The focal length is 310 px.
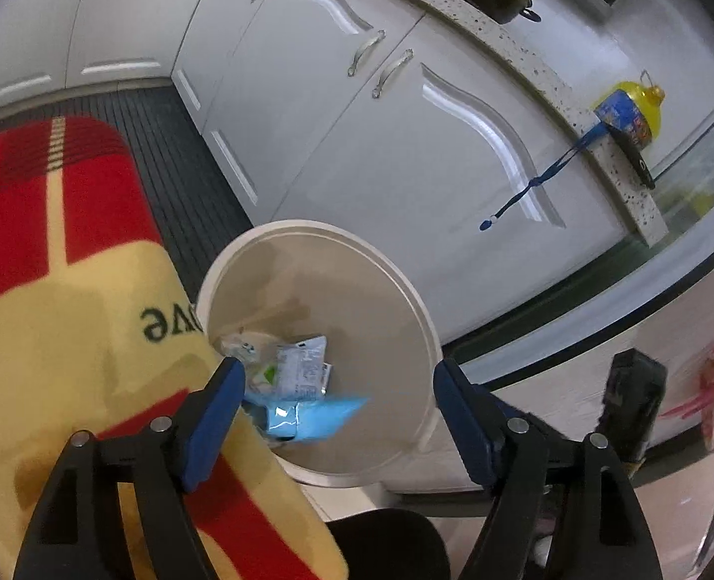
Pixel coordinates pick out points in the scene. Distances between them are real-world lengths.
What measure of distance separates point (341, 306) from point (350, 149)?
0.957 ft

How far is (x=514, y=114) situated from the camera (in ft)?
1.076

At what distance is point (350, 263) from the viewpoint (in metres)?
0.370

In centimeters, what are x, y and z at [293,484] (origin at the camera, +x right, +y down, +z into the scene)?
(-3.2, 10.4, 13.7)

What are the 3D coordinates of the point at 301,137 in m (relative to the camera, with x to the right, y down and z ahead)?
(-0.112, -0.316, 0.575)

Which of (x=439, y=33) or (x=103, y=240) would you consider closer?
(x=103, y=240)

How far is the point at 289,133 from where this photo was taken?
59.0cm

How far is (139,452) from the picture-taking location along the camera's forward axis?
0.184ft

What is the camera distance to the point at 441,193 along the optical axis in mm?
442

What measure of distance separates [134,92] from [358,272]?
1.213 meters

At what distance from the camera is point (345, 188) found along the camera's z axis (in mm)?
552

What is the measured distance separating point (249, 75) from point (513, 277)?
749 mm

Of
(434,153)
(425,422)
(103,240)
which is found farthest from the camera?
(434,153)

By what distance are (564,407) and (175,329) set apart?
1.425 feet

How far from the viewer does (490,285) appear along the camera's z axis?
44.3 centimetres

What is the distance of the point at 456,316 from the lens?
497 mm

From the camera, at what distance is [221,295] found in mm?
262

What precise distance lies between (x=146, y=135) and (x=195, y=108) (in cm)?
19.1

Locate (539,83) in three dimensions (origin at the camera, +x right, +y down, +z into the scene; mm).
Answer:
(235, -258, 269)

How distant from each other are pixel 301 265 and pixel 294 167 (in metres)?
0.348

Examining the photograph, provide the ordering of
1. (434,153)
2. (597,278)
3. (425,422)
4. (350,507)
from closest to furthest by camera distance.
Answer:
(425,422) < (597,278) < (434,153) < (350,507)

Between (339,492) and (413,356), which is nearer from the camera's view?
(413,356)

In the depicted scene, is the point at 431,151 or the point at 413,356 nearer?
the point at 413,356
